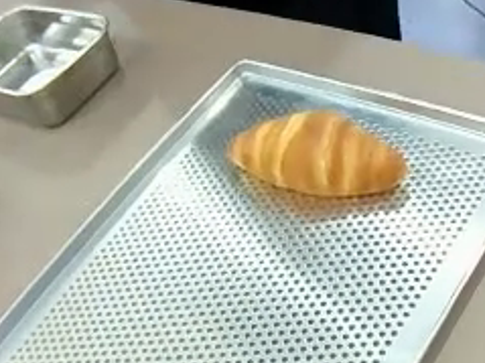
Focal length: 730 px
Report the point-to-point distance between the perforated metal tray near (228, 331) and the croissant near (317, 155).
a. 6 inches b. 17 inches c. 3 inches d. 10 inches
a

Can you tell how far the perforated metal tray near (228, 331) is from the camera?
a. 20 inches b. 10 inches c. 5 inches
a

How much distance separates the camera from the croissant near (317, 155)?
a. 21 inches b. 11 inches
a

